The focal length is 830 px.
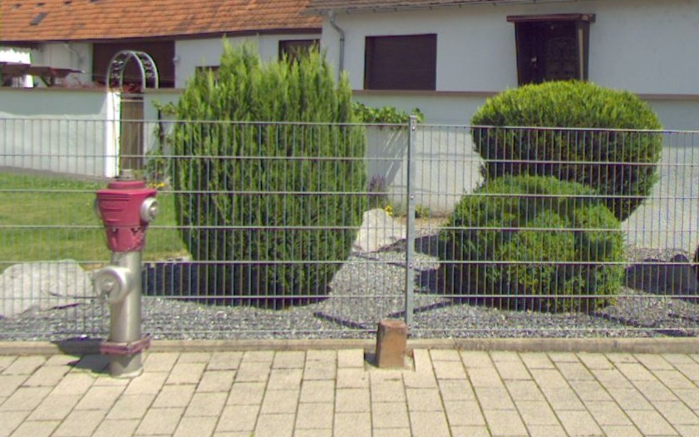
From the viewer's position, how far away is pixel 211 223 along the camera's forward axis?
196 inches

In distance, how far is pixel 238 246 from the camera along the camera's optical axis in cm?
574

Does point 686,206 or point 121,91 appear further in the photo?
point 121,91

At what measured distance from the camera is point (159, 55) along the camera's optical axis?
985 inches

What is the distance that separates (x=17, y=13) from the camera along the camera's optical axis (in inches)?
1183

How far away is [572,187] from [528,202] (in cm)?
40

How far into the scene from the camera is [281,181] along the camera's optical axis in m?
5.63

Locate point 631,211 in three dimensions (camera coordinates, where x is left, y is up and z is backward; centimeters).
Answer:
(-258, 5, -739)

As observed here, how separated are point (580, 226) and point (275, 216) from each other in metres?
2.19

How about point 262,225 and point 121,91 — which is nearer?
point 262,225

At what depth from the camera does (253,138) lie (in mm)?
5664

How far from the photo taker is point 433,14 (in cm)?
1557

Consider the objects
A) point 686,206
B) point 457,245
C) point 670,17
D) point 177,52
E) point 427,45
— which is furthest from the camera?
point 177,52

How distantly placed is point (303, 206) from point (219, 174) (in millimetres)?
605

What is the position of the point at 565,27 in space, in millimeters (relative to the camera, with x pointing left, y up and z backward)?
(-3800, 3211, -14000)

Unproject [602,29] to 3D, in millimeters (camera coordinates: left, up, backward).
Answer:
(-4291, 3061, -13458)

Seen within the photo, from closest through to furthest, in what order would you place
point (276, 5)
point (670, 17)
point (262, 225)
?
point (262, 225), point (670, 17), point (276, 5)

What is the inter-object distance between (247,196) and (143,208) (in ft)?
3.82

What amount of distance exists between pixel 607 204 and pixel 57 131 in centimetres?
1137

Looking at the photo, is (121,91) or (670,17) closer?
(670,17)

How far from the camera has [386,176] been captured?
10.5 m

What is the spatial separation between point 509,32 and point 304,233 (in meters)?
10.0

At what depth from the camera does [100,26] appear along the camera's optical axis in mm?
26236
